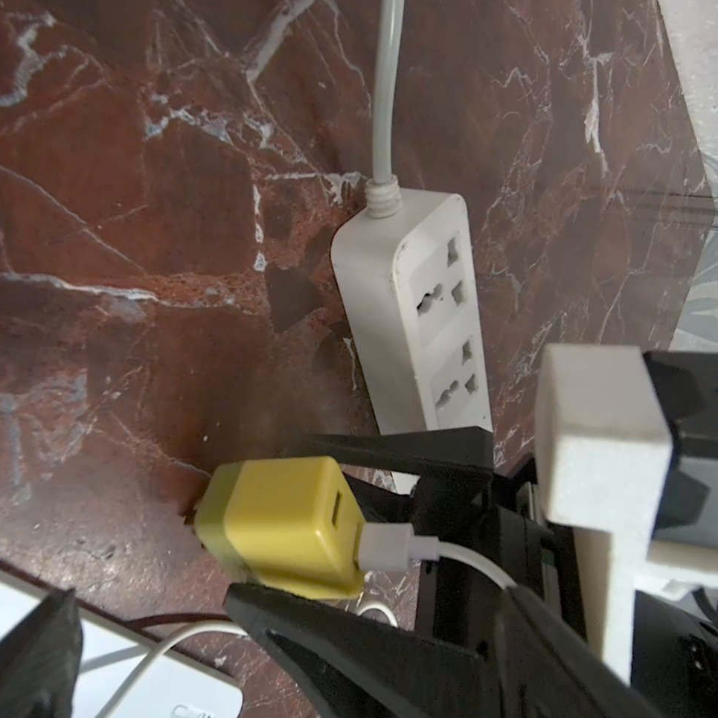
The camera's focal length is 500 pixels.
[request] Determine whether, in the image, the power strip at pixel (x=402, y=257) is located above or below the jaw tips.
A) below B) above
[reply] B
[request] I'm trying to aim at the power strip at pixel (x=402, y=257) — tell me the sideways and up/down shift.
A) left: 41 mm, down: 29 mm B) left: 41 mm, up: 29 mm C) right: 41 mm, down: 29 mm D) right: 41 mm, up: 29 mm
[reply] D
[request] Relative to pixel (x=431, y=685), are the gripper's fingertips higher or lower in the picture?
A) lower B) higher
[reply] B
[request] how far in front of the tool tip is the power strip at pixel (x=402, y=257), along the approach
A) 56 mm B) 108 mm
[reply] B
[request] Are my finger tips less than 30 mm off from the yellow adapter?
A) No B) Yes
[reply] A
